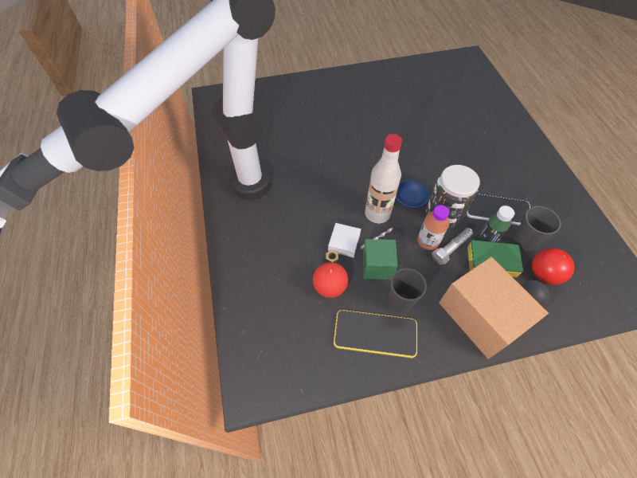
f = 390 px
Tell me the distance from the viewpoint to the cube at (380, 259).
782 mm
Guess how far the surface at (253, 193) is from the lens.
911 mm
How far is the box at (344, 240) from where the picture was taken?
847 mm
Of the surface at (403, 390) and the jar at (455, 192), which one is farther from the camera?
The surface at (403, 390)
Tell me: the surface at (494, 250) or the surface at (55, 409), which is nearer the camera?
The surface at (494, 250)
